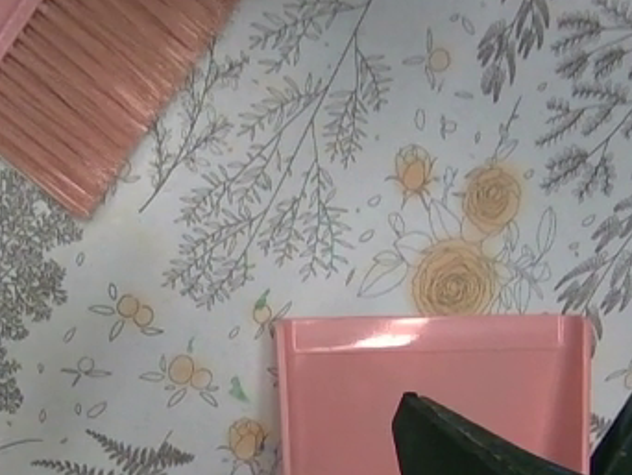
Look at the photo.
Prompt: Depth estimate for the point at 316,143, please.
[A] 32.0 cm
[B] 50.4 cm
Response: A

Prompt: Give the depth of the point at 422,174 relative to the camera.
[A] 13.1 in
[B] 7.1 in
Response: A

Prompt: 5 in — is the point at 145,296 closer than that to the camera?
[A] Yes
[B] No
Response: B

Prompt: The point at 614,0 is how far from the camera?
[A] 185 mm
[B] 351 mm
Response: B

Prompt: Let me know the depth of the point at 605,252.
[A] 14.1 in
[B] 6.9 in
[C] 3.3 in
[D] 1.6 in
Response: A

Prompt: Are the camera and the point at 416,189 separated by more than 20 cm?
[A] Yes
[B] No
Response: A

